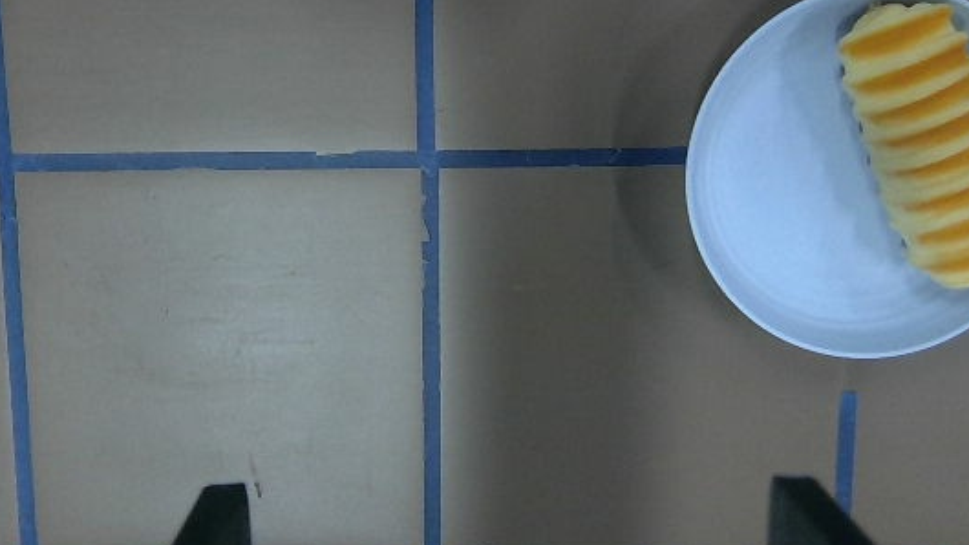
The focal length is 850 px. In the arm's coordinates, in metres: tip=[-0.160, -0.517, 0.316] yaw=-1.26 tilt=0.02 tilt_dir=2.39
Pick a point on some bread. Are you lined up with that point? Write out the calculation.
Bread: at (942, 163)
Going straight down, the gripper lands at: (469, 230)
Error right in the image ≈ 0.238 m
Error up in the image ≈ 0.038 m
Image right, in the arm's axes = (cos(yaw), sin(yaw)) = (cos(-1.26), sin(-1.26)) = (0.306, -0.952)
Image up, in the arm's axes = (-sin(yaw), cos(yaw)) = (0.952, 0.306)
Move = error right × image right + error up × image up = 0.238 × (0.306, -0.952) + 0.038 × (0.952, 0.306) = (0.109, -0.215) m
Target = tip + move = (-0.160, -0.517) + (0.109, -0.215) = (-0.051, -0.732) m
Length of the move = √(0.109² + (-0.215)²) = 0.241 m
Lined up (within 0.02 m)? 0.241 ≥ 0.02, so no
